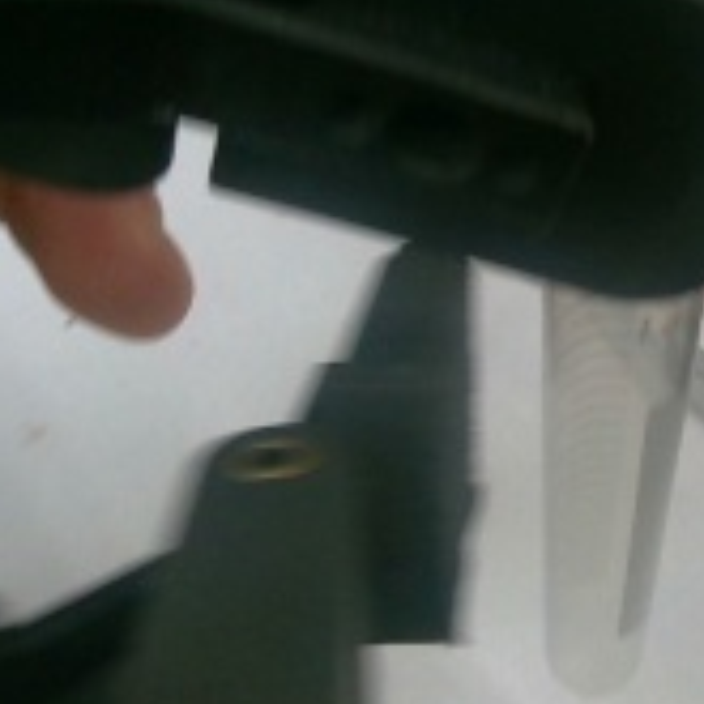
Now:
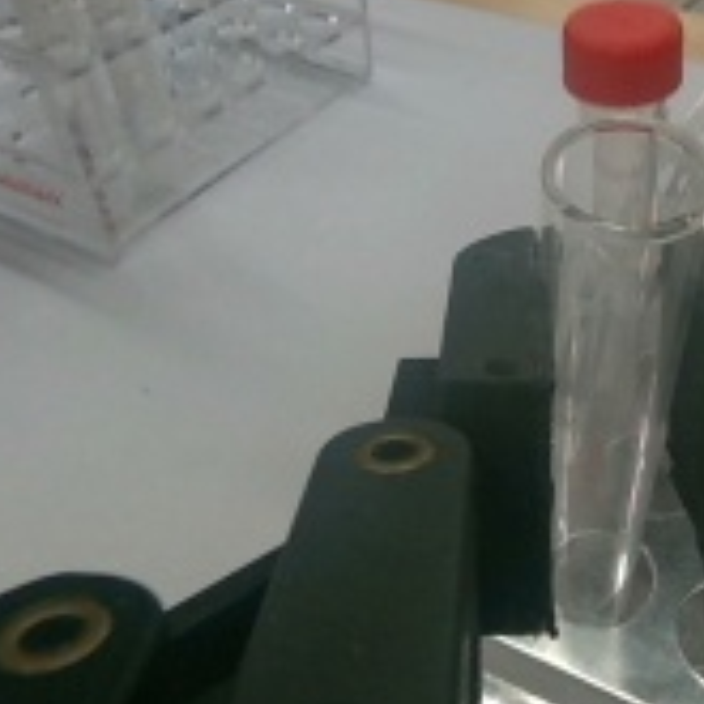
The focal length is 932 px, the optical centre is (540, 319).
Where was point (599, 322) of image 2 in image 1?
moved
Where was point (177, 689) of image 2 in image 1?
on the gripper
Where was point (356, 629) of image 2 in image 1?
on the gripper
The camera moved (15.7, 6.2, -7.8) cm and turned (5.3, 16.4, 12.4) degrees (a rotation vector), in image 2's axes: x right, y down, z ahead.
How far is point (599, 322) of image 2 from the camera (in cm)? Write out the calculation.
Same point in image 1: it moved, so can't triangulate
Depth by eye ≈ 8.6 cm
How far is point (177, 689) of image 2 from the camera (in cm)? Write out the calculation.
Same point in image 1: it moves with the camera, so can't triangulate
Depth by eye ≈ 6.1 cm
